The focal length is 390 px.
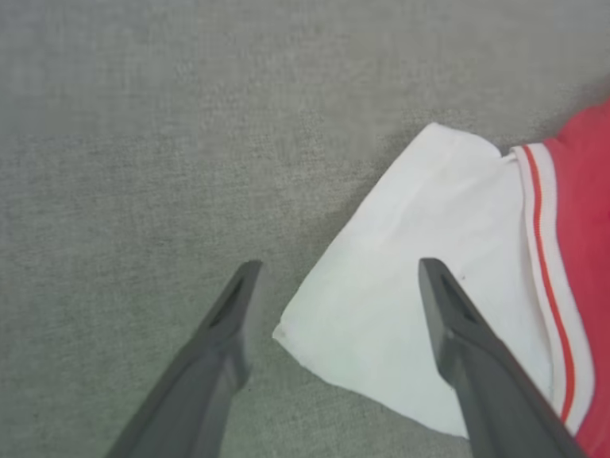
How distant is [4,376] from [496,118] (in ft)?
0.81

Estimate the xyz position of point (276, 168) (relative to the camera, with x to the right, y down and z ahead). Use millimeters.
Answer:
(-13, -27, 180)

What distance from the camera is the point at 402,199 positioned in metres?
0.17

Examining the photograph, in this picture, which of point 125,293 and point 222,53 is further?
point 222,53

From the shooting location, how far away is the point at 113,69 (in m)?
0.19

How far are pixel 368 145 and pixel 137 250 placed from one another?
112mm

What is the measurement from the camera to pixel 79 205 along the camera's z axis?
0.17 metres

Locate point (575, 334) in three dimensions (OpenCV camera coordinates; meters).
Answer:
(0.116, 0.045, 0.153)

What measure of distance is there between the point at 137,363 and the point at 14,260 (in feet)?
0.20

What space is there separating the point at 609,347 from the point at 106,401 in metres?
0.20

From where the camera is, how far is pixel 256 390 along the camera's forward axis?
15.4 cm

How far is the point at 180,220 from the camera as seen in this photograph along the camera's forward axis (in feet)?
0.55

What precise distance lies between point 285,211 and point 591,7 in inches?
10.74

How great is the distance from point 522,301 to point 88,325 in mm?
177

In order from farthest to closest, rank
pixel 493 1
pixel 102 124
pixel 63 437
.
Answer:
pixel 493 1 > pixel 102 124 > pixel 63 437

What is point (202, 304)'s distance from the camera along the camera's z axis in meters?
0.16

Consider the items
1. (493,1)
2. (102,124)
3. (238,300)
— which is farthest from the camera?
(493,1)

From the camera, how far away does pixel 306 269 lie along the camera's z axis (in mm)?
168

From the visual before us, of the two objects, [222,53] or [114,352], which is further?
[222,53]

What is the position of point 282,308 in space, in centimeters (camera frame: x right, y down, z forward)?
(-0.9, 3.3, 16.3)

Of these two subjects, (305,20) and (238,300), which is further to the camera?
(305,20)

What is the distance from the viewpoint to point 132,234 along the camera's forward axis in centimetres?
16.6

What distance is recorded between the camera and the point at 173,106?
18.4 cm
